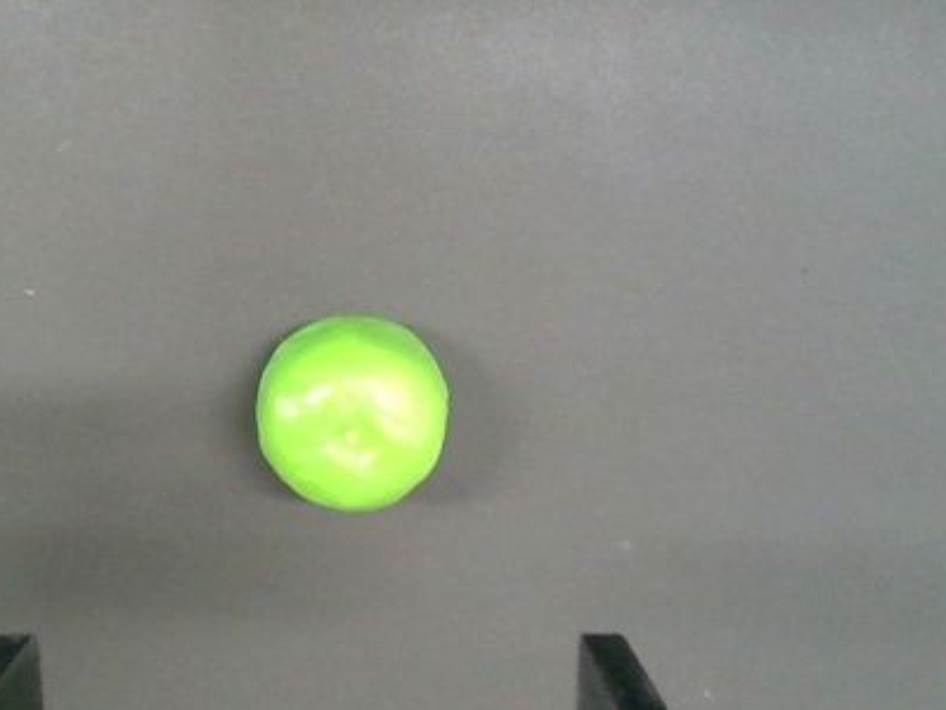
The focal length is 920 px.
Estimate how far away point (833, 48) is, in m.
0.39
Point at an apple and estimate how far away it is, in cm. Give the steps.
Location: (351, 412)
Edges: (353, 315), (353, 512)
Size in the image = 512 − 315 = 197 px
True size ≈ 7.7 cm
Distance from the camera = focal length × true size / size in the image = 920 × 7.7 / 197 = 36.0 cm
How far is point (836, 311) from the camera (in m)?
0.41
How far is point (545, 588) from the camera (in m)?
0.43
